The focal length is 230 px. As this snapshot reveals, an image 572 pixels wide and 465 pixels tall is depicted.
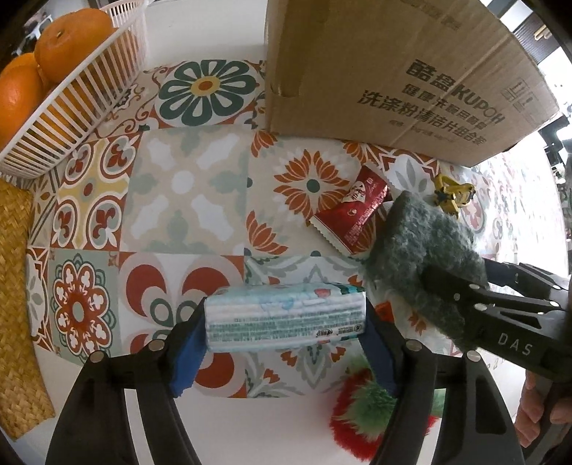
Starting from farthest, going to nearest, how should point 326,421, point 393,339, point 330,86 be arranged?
point 326,421 > point 330,86 > point 393,339

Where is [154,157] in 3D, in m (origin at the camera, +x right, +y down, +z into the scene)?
(-0.101, -0.059, 0.146)

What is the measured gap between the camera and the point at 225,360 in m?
0.127

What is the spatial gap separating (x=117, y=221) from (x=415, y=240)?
21.4cm

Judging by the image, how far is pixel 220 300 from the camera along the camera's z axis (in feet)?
0.284

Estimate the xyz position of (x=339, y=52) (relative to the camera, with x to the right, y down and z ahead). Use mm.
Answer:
(25, -86, 79)

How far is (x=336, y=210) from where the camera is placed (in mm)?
139

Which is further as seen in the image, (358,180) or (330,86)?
(358,180)

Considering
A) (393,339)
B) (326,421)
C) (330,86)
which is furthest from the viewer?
(326,421)

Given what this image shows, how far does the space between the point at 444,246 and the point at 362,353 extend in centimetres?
10.0

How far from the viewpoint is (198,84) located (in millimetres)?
164

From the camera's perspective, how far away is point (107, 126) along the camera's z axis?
0.145 metres

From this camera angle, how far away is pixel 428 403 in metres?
0.041

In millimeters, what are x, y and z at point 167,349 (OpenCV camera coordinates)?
(-45, 43, 68)

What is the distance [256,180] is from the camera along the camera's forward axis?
0.503ft

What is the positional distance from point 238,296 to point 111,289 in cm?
11.1

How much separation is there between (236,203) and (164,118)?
10.4 centimetres

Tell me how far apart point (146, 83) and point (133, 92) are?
0.016 metres

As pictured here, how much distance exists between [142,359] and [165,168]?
132 millimetres

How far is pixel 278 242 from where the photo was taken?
0.147 m

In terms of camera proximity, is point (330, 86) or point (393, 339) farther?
point (330, 86)

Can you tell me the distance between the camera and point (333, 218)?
140 mm

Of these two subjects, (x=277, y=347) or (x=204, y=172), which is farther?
(x=204, y=172)
